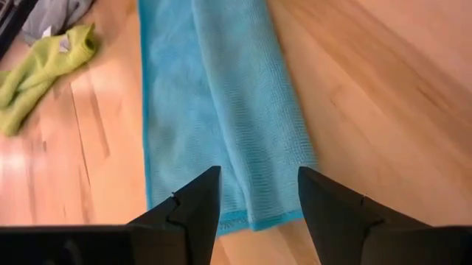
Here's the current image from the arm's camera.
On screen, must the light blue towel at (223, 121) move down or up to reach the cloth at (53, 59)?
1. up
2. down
1
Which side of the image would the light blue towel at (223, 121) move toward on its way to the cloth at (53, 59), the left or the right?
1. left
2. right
1
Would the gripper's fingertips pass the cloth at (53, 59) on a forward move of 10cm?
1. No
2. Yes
1
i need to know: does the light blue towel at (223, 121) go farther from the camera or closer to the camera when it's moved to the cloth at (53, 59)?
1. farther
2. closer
1
